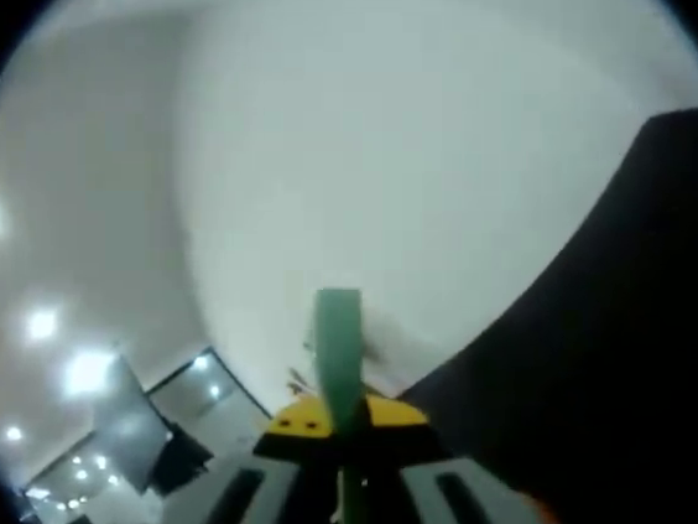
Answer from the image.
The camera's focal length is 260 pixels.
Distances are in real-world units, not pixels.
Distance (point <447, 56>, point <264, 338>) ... 54 inches
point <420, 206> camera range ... 19 inches
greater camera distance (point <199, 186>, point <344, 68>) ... point <199, 186>
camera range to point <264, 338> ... 50 inches
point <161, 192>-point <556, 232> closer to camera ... point <556, 232>
